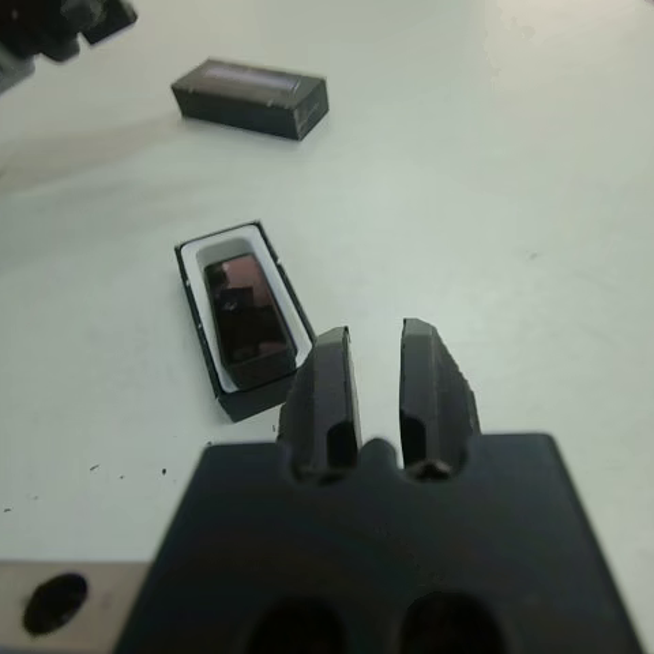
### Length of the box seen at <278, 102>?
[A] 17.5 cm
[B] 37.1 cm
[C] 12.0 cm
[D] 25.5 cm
[C] 12.0 cm

